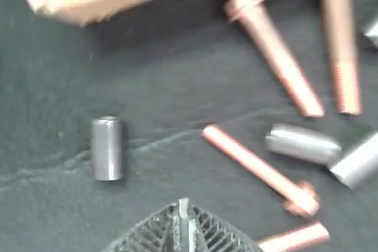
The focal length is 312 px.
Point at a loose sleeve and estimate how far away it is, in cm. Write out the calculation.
Location: (108, 147)
Opposite edges: (108, 116), (108, 180)
Size in pixels = 180 - 116 = 64 px
True size ~ 3.6 cm
Distance from the camera = focal length * true size / size in pixels = 312 * 3.6 / 64 = 17.6 cm
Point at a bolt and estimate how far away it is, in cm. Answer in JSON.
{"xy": [260, 169], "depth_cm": 17.0}
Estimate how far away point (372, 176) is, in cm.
17.7
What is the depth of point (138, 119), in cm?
16.6
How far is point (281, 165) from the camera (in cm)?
17.5
